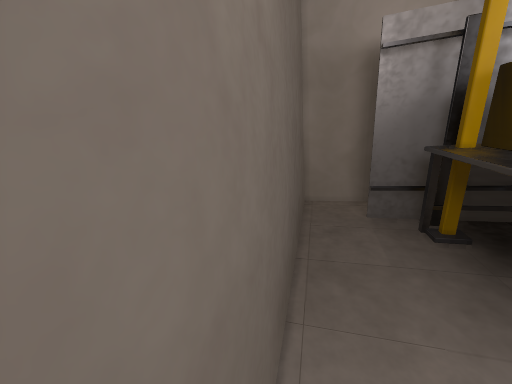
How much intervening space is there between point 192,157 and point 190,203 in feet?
0.22

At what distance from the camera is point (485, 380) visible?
86.4cm

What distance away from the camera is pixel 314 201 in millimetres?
2906

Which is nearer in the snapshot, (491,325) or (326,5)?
(491,325)

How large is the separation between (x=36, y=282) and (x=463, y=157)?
188.3 centimetres

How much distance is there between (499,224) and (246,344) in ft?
8.87

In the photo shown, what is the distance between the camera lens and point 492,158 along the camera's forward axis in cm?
119.7

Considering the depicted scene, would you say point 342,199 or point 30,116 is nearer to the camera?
point 30,116

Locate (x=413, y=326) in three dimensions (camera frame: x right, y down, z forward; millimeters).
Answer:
(829, 708, 1106)

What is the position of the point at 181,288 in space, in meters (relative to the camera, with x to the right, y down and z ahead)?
(-0.098, 0.127, 0.277)

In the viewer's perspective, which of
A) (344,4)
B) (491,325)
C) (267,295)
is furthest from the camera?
(344,4)

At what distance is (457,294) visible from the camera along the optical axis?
1.27 meters

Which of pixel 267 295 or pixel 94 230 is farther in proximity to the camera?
pixel 267 295

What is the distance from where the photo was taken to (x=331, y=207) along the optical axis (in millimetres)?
2662

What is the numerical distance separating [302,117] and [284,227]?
1796mm

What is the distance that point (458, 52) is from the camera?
5.597ft

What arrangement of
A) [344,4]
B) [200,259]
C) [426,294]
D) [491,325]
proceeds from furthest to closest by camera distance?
[344,4] → [426,294] → [491,325] → [200,259]

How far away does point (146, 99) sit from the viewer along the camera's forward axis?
0.720 feet

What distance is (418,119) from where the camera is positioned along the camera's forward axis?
191.7cm

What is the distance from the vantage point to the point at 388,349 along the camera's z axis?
100.9cm

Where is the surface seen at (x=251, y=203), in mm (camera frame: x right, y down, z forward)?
(-12, 31, 571)

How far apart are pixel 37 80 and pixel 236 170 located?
0.34 metres

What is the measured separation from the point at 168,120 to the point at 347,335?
4.315ft
